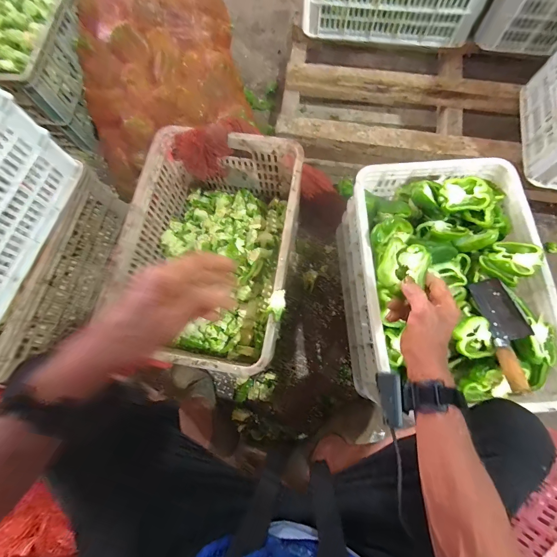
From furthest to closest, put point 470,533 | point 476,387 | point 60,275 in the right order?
point 60,275 > point 476,387 > point 470,533

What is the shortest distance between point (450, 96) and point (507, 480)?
3.174 feet

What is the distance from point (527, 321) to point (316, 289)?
469mm

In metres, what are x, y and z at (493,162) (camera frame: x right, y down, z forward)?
(0.476, -0.257, 0.649)

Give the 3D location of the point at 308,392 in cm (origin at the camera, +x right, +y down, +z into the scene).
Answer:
(8.0, 30.4, 77.9)

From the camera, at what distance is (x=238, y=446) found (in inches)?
28.17

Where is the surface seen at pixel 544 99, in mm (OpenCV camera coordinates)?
(680, -456, 748)

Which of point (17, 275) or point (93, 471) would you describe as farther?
point (17, 275)

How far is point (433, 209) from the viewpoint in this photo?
0.611 m

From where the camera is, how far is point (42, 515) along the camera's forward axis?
605 millimetres

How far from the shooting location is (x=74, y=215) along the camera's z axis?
2.176ft

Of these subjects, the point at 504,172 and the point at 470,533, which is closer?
the point at 470,533

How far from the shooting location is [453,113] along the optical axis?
869 millimetres

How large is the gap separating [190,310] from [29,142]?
561mm

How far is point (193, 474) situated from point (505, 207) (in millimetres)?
781

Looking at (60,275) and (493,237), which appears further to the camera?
(60,275)

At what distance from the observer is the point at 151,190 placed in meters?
0.671

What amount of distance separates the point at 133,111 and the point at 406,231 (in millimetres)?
767

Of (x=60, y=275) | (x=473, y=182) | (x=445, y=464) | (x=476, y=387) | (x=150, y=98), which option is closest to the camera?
(x=445, y=464)

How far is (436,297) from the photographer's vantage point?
0.417 metres

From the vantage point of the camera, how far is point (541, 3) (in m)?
0.750

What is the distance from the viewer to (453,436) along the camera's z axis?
336 mm

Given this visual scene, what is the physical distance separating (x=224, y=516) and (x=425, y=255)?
44.0 centimetres
